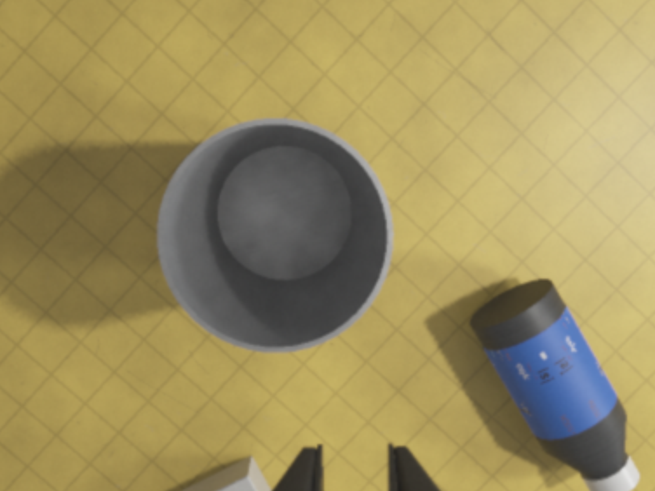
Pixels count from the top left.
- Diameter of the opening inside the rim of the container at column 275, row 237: 3.5 in
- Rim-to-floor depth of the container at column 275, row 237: 5.8 in
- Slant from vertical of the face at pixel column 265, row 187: 90 degrees
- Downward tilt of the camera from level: 84 degrees
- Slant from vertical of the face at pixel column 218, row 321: 2 degrees
